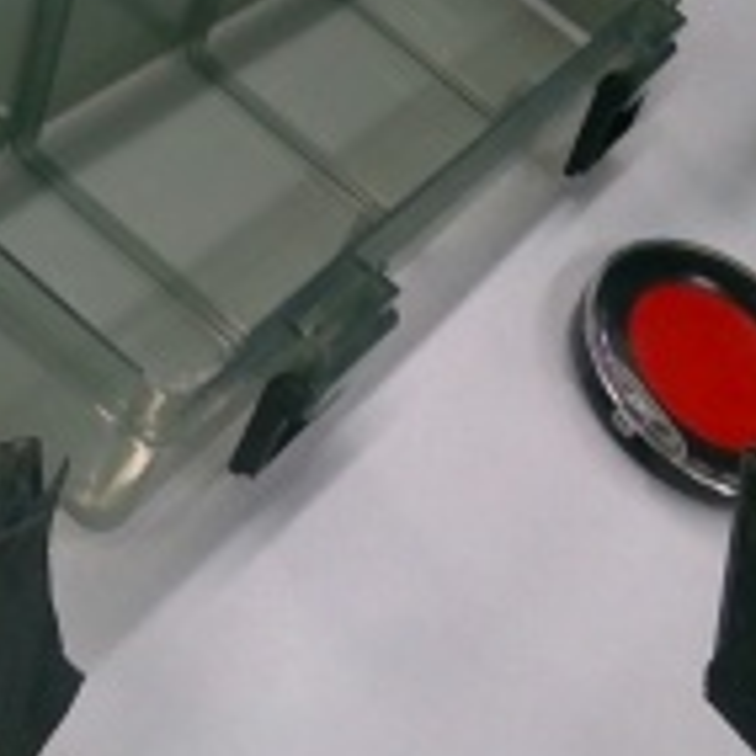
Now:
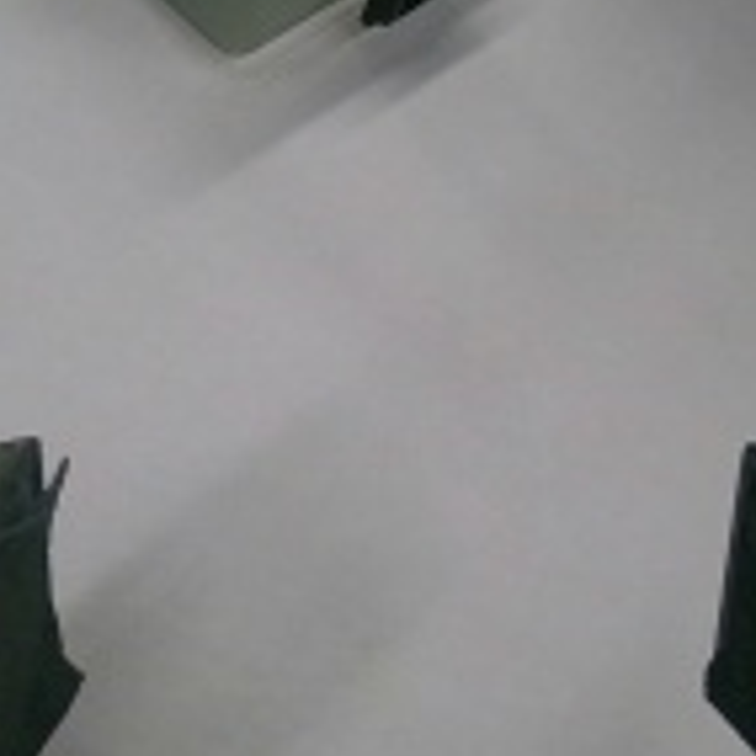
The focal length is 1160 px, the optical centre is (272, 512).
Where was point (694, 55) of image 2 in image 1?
[560, 427]
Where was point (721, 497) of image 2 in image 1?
out of view
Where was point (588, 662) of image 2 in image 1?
out of view
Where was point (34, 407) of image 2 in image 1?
out of view
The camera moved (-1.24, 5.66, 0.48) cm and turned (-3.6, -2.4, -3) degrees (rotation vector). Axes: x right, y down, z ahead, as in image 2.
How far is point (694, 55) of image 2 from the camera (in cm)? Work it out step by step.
Match in image 1: (560, 427)
Lens distortion: small
With the camera's turn undone = (560, 427) rotated by (3.6, 2.4, 3) degrees = (620, 369)
Shift in y = 369 - 55 = 314 px
Pixels from centre = 369 - 512 = -143 px
Depth = (focal length × move down - pixels from centre × move ahead) / shift = (1160 × 5.66 - (-143) × 0.48) / 314 = (6565.6 - (-68.64)) / 314 = 6634.24 / 314 = 21.1 cm
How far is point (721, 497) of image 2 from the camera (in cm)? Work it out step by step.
Match in image 1: out of view, so can't triangulate
Depth by eye ≈ 17.0 cm
